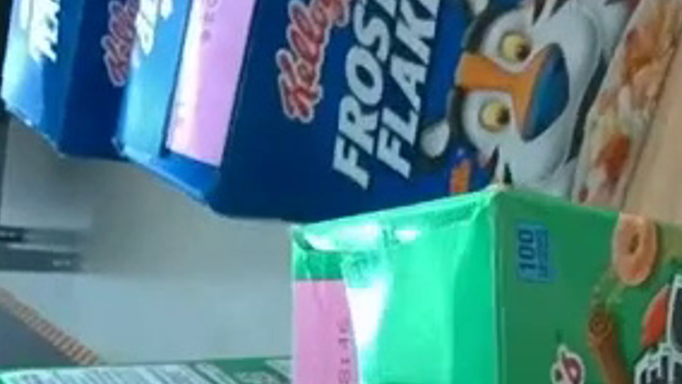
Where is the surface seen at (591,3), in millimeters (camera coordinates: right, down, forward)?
(57, -42, 176)

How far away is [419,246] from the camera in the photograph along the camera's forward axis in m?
0.097

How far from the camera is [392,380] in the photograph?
0.327 ft

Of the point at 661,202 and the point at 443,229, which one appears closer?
the point at 443,229

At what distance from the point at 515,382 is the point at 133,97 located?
3.64 inches

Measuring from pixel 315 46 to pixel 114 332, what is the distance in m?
2.549

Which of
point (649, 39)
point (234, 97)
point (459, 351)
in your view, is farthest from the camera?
point (649, 39)

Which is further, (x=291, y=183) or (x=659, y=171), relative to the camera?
(x=659, y=171)

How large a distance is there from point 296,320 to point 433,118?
0.058m

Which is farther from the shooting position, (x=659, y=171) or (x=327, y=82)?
(x=659, y=171)

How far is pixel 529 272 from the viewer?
0.092 m

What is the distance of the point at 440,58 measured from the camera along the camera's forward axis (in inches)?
6.06

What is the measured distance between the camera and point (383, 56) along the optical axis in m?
0.146

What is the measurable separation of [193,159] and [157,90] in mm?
15

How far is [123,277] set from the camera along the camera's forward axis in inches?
99.40

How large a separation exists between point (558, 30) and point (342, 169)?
62mm

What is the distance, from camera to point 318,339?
0.114m

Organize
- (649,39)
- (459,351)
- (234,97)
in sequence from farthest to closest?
1. (649,39)
2. (234,97)
3. (459,351)

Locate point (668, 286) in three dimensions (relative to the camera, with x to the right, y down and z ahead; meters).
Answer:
(0.049, 0.014, 0.110)

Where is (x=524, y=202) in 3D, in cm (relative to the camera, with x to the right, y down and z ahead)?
(2.2, 0.1, 9.2)

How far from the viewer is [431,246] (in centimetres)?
9.6

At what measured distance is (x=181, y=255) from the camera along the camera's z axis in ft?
7.403
